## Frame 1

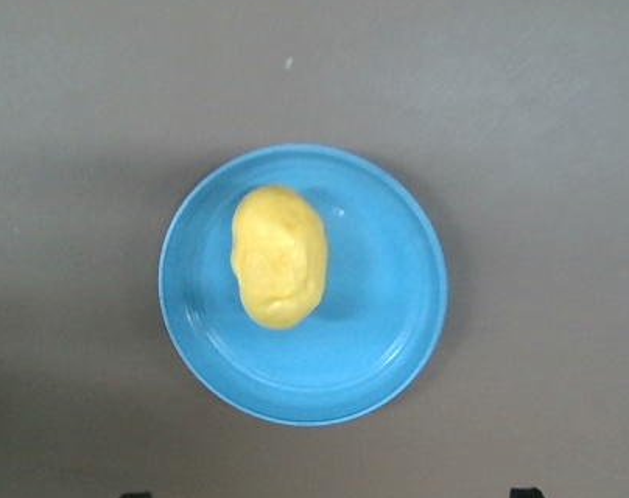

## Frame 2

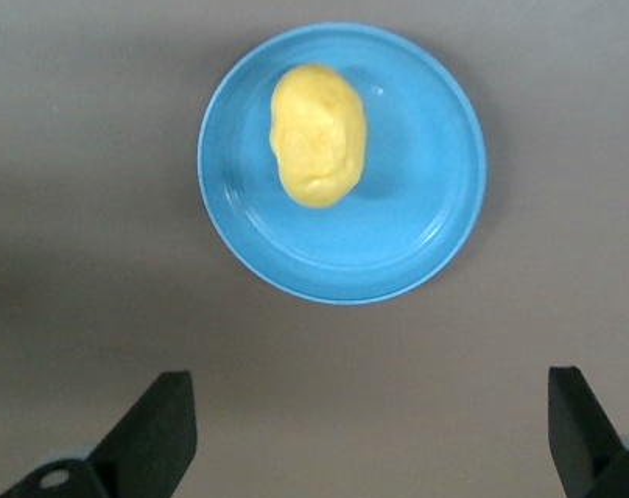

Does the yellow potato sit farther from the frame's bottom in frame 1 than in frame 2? no
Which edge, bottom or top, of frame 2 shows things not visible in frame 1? bottom
